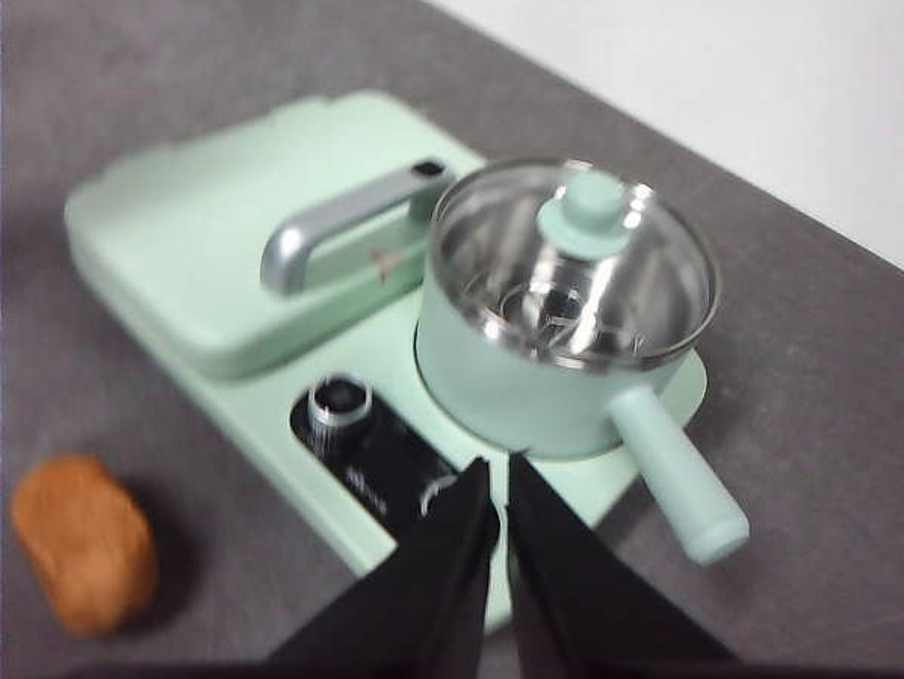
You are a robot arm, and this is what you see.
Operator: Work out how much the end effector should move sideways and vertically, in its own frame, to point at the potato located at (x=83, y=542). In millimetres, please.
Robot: Left: 190 millimetres / down: 139 millimetres
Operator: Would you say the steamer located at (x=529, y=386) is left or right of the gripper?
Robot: Right
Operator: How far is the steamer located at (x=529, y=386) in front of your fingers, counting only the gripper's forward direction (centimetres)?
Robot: About 19.4 centimetres
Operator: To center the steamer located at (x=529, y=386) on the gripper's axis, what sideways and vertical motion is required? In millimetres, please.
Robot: Right: 16 millimetres / down: 81 millimetres
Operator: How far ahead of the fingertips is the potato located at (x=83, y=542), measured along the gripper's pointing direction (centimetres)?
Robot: About 15.2 centimetres
